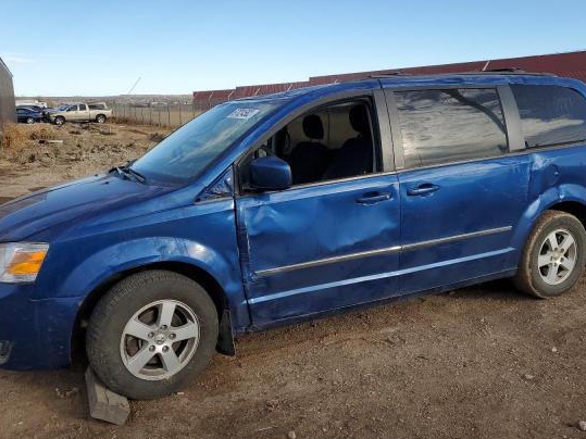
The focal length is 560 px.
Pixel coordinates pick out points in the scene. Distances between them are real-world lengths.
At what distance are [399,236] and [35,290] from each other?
226 centimetres

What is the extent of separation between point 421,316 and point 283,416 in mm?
1699

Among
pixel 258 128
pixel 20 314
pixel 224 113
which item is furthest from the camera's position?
pixel 224 113

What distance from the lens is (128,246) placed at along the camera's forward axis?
307 cm

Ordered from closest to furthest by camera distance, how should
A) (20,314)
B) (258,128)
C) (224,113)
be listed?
1. (20,314)
2. (258,128)
3. (224,113)

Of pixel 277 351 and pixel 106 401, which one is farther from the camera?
pixel 277 351

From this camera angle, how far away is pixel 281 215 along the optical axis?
3391 millimetres

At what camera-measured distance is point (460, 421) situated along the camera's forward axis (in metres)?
2.97

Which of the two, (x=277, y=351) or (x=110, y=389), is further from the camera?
(x=277, y=351)

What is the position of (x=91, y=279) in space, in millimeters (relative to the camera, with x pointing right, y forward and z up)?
(-1087, 3003, -326)

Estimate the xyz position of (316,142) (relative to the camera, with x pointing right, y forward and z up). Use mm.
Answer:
(192, 4466, 614)

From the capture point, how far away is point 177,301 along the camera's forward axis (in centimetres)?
320

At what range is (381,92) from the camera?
385 centimetres

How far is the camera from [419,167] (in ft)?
12.6

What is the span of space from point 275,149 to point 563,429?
2.59 metres

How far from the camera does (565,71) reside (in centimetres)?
2023

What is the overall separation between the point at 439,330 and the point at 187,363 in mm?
1886

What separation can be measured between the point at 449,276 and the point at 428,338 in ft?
1.56

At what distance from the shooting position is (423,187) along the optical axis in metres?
3.81

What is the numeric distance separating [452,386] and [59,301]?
7.59ft

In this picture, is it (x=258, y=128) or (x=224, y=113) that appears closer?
(x=258, y=128)

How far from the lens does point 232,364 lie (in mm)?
3674

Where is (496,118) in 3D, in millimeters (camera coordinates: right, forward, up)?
(1537, 4219, 760)
